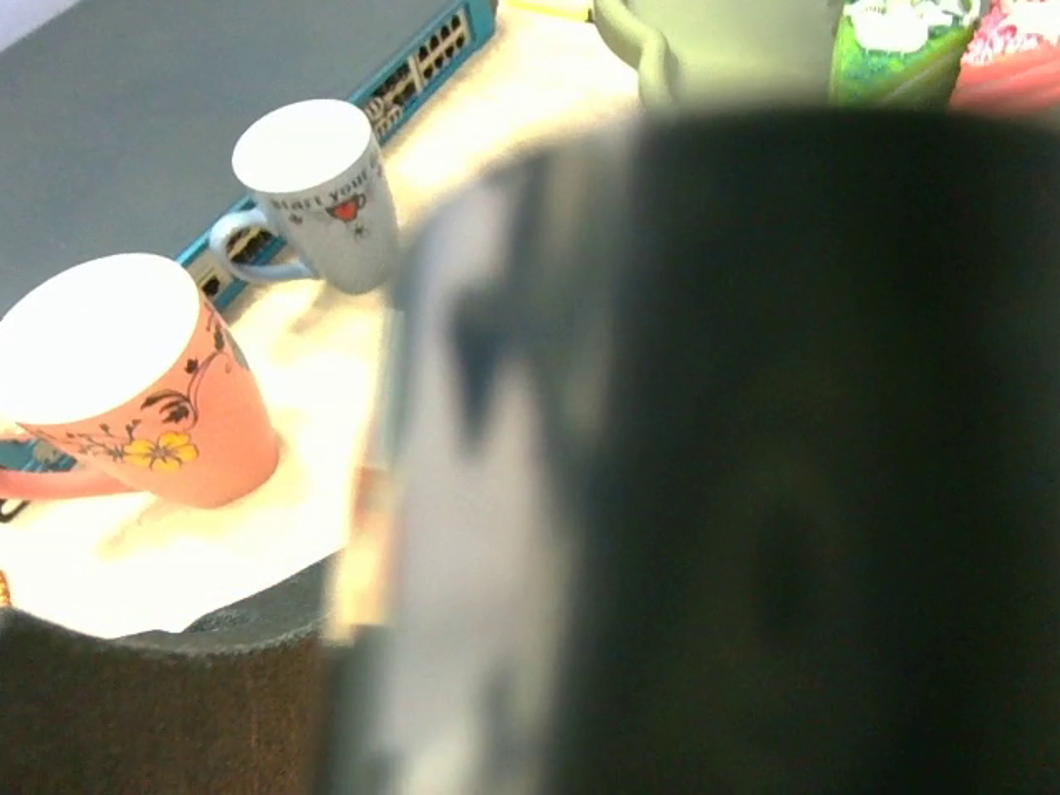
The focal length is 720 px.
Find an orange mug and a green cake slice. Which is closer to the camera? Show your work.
Orange mug: pixel (118, 381), depth ≈ 26.2 cm
Green cake slice: pixel (903, 37), depth ≈ 23.7 cm
Depths: 23.7 < 26.2
Answer: green cake slice
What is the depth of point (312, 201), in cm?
34.4
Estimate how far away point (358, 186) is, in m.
0.35
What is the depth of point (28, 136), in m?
0.46
